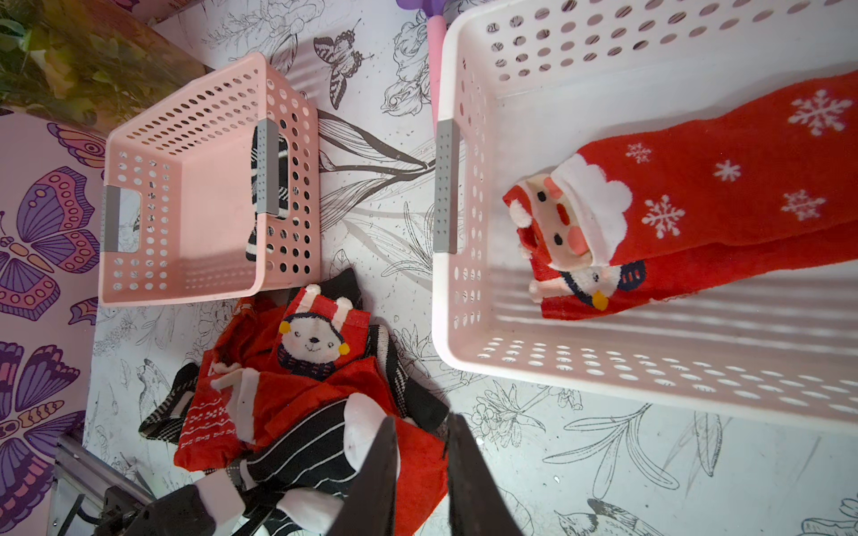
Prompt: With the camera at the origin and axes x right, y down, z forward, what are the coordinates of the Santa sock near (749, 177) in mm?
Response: (186, -45, 170)

